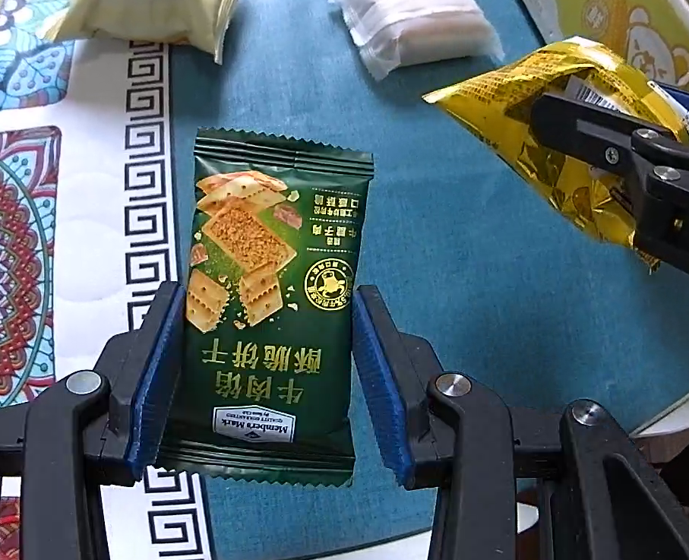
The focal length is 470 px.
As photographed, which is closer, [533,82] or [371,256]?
[533,82]

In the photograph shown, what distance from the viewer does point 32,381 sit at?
184mm

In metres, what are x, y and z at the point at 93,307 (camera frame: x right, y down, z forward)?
(-0.118, 0.017, 0.201)

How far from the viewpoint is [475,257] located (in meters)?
0.252

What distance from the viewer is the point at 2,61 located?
0.215 metres

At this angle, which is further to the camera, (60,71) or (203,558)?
(60,71)

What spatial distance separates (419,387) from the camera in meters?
0.086

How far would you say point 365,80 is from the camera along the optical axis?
270 millimetres

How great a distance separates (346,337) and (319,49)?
0.716 feet

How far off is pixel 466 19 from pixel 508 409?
26.9 cm

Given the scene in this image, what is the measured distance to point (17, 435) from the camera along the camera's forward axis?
66 millimetres

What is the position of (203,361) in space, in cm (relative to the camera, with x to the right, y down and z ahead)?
(-3.4, 2.1, 11.2)

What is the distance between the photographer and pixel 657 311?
0.271 meters

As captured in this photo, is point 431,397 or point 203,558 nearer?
point 431,397

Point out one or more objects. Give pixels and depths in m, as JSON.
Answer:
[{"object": "green pack", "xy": [275, 291], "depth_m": 0.117}, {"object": "table", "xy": [423, 261], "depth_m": 0.245}]

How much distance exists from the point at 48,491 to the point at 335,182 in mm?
102

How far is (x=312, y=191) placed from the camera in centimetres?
12.4

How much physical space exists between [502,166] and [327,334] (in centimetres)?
20.3
